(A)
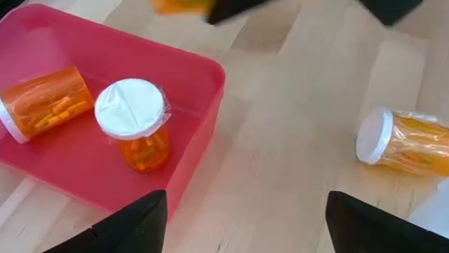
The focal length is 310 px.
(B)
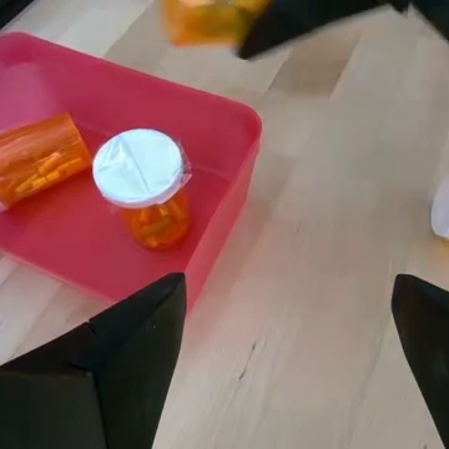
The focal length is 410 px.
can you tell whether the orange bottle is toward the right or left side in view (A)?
left

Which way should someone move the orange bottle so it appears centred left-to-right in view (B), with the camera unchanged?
right

